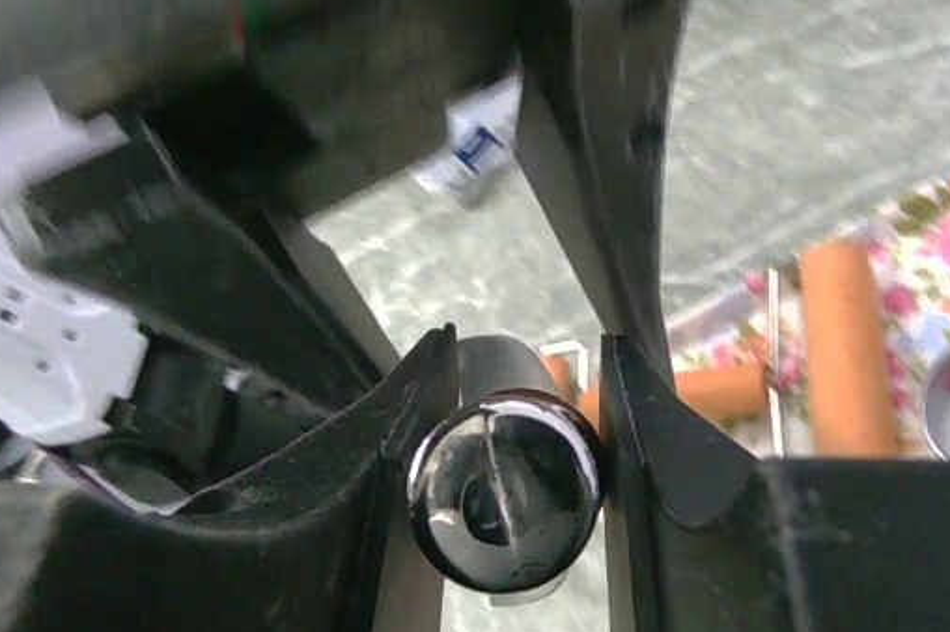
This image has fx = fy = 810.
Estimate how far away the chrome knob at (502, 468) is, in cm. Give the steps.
Physical size ≈ 2.3 cm
Endpoints: (497, 396), (512, 591)
Apparent size = √((512 - 497)² + (591 - 396)²) = 196 px
Distance = focal length · physical size / apparent size = 810 · 2.3 / 196 = 9.5 cm
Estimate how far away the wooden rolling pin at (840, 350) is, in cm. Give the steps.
Physical size ≈ 2.9 cm
Endpoints: (809, 355), (882, 345)
Apparent size = √((882 - 809)² + (355 - 345)²) = 74 px
Distance = focal length · physical size / apparent size = 810 · 2.9 / 74 = 31.7 cm
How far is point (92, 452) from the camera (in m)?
0.395
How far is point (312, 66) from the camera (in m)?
0.121
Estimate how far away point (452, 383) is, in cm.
12.6
